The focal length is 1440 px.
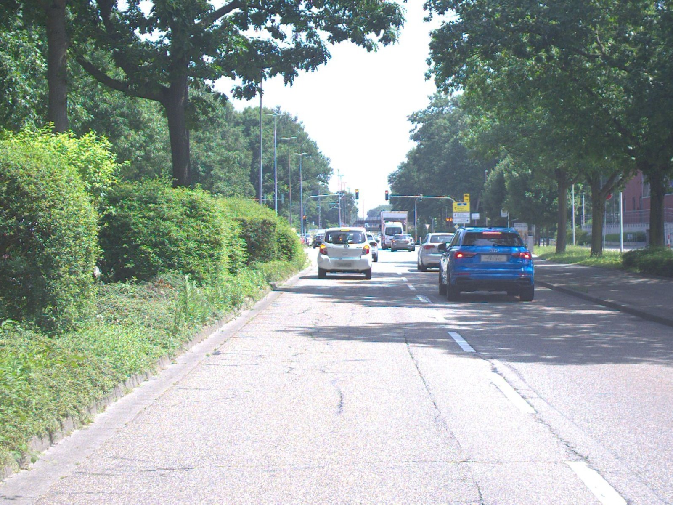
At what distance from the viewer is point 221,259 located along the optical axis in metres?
27.7

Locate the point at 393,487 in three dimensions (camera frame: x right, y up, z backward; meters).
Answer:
(0.34, -1.40, -8.65)

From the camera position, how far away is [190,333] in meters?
17.3

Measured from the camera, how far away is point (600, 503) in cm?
808

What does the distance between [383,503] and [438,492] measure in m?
0.44

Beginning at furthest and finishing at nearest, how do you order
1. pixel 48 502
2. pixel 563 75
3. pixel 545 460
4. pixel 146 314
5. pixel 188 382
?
pixel 563 75, pixel 146 314, pixel 188 382, pixel 545 460, pixel 48 502

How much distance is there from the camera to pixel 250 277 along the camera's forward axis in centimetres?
3007

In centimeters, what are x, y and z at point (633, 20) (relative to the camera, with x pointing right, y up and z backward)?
(746, 579, -3614)

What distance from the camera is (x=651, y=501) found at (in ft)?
27.2

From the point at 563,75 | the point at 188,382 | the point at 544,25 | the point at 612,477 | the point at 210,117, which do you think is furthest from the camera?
the point at 563,75

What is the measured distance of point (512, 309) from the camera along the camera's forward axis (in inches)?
1084

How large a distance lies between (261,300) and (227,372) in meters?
11.8

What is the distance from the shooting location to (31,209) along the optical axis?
12.4 meters

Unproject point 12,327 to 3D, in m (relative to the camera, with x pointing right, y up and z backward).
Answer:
(-2.75, -0.63, -12.25)

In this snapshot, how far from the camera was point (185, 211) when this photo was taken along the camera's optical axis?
27076 mm

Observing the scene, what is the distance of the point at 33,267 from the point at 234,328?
890 centimetres

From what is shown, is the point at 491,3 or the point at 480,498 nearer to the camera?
the point at 480,498

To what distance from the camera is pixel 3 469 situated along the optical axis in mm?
8205

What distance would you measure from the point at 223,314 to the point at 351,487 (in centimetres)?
1302

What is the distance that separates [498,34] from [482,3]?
1.71 metres

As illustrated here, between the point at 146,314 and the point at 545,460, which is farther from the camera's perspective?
the point at 146,314

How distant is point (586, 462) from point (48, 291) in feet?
17.6
